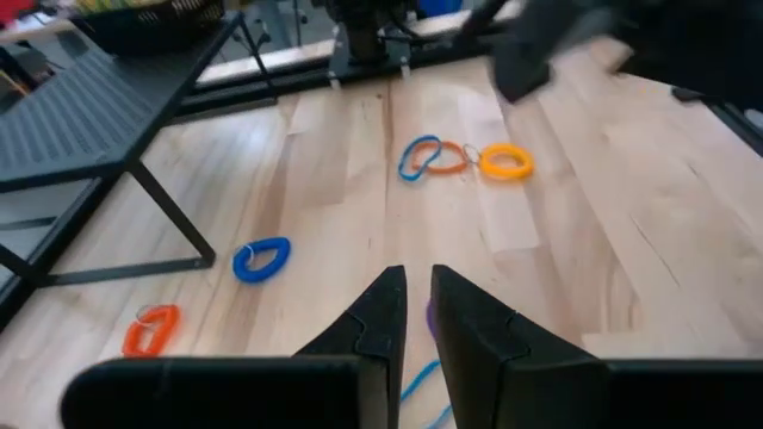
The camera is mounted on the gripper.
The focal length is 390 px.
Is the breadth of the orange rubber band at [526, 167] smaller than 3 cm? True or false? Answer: false
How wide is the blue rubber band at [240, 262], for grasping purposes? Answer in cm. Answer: Best guess: 5.3 cm.
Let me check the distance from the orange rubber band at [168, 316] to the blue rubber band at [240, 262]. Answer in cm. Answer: My estimate is 7.6 cm.
